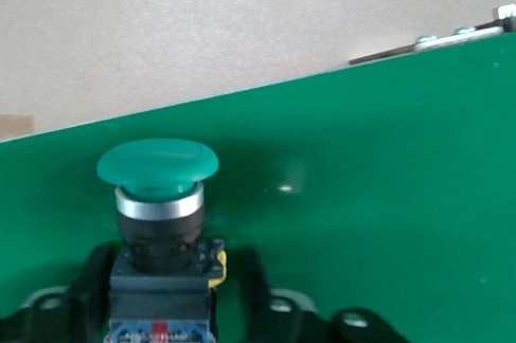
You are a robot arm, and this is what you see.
[request] Would tapping the green-capped button at (155, 169) from the left move it closer to the middle of the image?
[reply] Yes
[request] If a curtain were drawn across the photo starting from the right edge, would the green-capped button at (155, 169) be hidden before the centre is?
[reply] No
